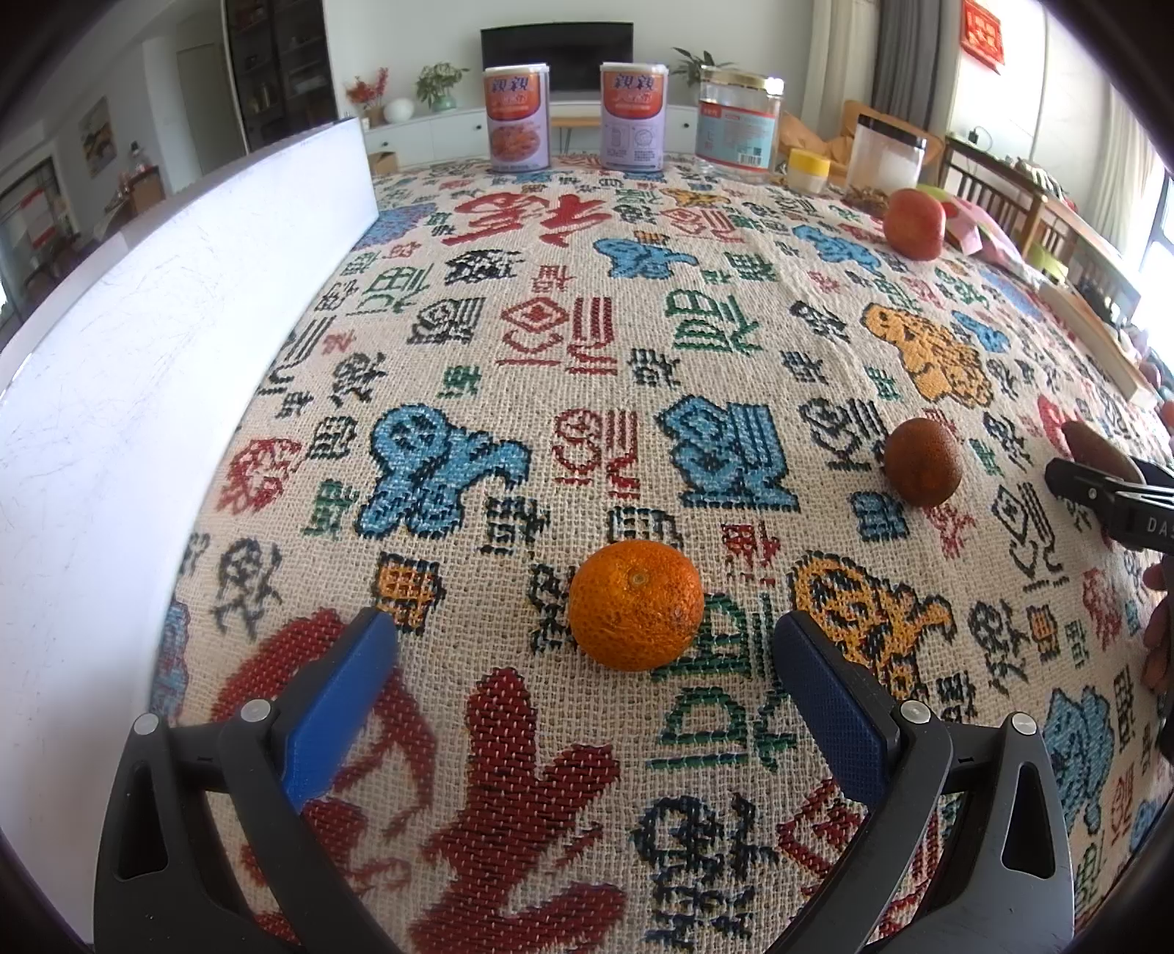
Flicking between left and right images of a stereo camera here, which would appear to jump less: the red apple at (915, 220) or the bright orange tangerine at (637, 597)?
The red apple
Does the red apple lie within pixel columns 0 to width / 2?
No
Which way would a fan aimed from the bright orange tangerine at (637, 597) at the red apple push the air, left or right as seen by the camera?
Right
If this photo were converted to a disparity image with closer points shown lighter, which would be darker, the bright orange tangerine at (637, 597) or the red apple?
The red apple
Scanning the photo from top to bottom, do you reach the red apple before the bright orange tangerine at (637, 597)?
Yes
